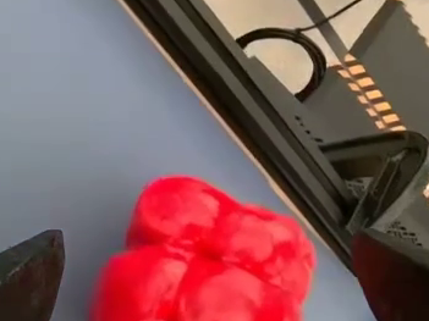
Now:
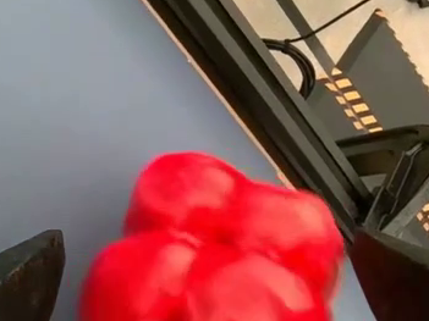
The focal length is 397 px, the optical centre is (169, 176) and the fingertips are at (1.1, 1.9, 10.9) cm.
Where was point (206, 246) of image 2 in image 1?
[195, 260]
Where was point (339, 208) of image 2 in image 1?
[324, 213]
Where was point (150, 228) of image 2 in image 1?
[149, 243]
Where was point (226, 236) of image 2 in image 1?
[212, 251]
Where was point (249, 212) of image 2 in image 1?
[231, 231]
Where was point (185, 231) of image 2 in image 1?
[177, 246]
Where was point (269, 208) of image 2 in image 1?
[247, 227]
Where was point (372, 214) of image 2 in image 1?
[355, 217]
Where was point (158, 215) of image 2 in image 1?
[155, 233]
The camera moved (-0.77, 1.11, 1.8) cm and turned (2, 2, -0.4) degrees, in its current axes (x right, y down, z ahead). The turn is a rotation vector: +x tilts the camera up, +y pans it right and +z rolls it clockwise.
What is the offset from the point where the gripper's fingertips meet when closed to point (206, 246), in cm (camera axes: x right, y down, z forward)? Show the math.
In image 1: (195, 260)
Lens distortion: small
Corrected for the turn = (195, 260) rotated by (-2, -2, 0.4) degrees = (181, 275)
Shift in y = 275 − 246 = 29 px
Pixels from centre = 275 − 176 = 99 px
Depth = (focal length × move down − pixels from centre × move ahead) ÷ shift = (397 × 1.11 − 99 × 1.8) ÷ 29 = (440.67 − 178.2) ÷ 29 = 262.47 ÷ 29 = 9.1 cm
Right of the camera = (x − centre x) × depth ÷ focal length = (206 − 169) × 9.1 ÷ 397 = 0.8 cm
Down from the camera = (y − centre y) × depth ÷ focal length = (246 − 176) × 9.1 ÷ 397 = 1.6 cm
Offset = (right, down, depth) − fingertips = (0.8, 1.6, 9.1) − (1.1, 1.9, 10.9) = (-0.3, -0.3, -1.8) cm
Is that point where the fingertips would close? yes
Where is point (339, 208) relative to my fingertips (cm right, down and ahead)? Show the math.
In image 1: (324, 213)
Lens distortion: small
Corrected for the turn = (324, 213) rotated by (-2, -2, 0.4) degrees = (308, 227)
Shift in x = 308 − 339 = -31 px
Pixels from centre = 308 − 169 = 139 px
Depth = (focal length × move right − pixels from centre × move ahead) ÷ shift = (397 × (-0.77) − 139 × 1.8) ÷ (-31) = (-305.69 − 250.2) ÷ (-31) = -555.89 ÷ (-31) = 17.9 cm
Right of the camera = (x − centre x) × depth ÷ focal length = (339 − 169) × 17.9 ÷ 397 = 7.7 cm
Down from the camera = (y − centre y) × depth ÷ focal length = (208 − 176) × 17.9 ÷ 397 = 1.4 cm
Offset = (right, down, depth) − fingertips = (7.7, 1.4, 17.9) − (1.1, 1.9, 10.9) = (6.6, -0.5, 7.0) cm
Is that point where the fingertips would close? no
